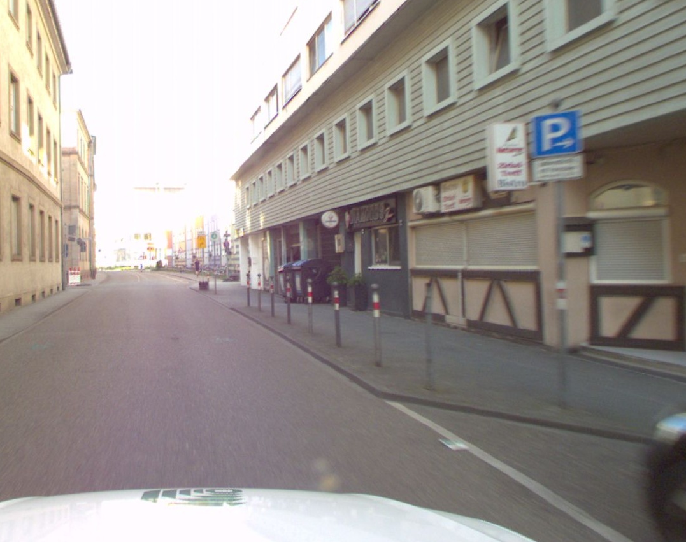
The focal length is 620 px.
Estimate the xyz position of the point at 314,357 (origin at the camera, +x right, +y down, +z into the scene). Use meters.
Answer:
(-0.55, 1.39, 10.29)

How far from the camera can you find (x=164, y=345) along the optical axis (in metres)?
11.2

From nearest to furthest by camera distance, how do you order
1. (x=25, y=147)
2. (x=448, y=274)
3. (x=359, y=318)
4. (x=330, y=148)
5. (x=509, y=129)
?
(x=509, y=129) < (x=448, y=274) < (x=359, y=318) < (x=330, y=148) < (x=25, y=147)

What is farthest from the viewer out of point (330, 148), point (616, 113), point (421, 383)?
point (330, 148)

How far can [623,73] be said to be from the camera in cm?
842

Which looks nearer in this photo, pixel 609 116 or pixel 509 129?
pixel 609 116

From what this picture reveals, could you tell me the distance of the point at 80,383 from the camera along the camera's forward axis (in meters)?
7.52

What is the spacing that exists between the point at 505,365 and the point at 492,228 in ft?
10.9

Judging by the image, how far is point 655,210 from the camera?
9.86m

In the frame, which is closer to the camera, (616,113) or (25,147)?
(616,113)

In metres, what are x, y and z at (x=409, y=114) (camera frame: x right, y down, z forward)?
(1.25, -3.29, 13.87)

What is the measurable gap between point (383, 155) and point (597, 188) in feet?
19.7

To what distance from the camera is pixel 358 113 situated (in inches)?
656

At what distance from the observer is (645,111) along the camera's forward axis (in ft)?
26.7

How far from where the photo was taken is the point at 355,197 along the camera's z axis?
56.5ft

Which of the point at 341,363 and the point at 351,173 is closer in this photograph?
the point at 341,363

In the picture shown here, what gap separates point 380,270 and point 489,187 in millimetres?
6623

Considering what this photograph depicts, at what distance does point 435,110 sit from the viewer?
12.7m

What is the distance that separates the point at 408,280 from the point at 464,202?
3.15m

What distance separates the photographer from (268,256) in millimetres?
29824

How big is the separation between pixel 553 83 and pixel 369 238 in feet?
26.7

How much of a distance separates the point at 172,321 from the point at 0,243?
21.9 feet

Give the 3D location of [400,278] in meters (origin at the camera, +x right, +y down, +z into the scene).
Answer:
(1.18, 0.16, 15.49)
